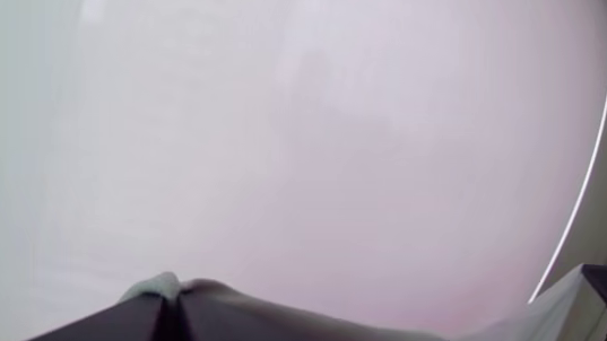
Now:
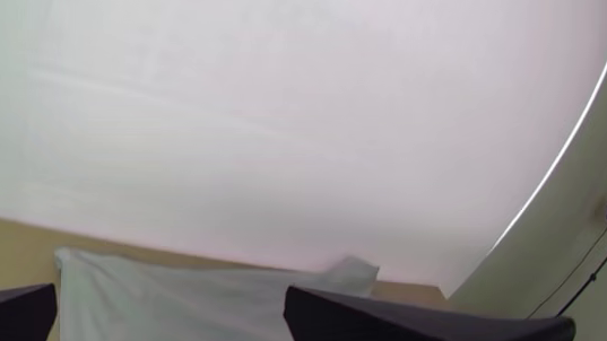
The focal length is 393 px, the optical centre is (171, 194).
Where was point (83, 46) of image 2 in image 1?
[74, 269]
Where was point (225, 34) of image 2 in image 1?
[211, 245]
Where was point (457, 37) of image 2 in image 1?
[447, 185]
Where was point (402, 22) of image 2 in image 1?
[391, 190]
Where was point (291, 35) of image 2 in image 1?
[277, 234]
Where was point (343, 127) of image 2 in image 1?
[335, 301]
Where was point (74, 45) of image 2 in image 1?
[65, 268]
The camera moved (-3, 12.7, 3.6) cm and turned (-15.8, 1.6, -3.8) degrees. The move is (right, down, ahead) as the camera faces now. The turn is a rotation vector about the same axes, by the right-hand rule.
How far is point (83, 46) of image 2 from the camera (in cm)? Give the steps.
Same point in image 1: (74, 269)
Lens distortion: too large to triangulate
Estimated depth ≈ 42.4 cm
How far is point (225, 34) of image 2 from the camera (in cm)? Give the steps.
Same point in image 1: (211, 245)
Lens distortion: too large to triangulate
Estimated depth ≈ 44.0 cm
